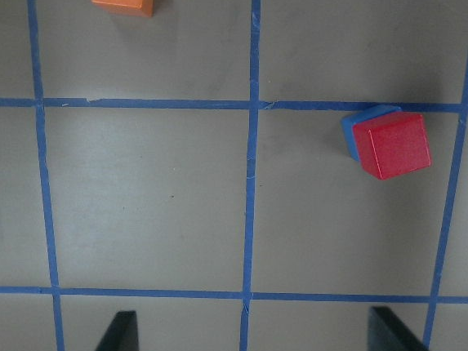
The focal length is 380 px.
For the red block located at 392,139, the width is 6 cm.
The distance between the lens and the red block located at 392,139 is 34 cm.
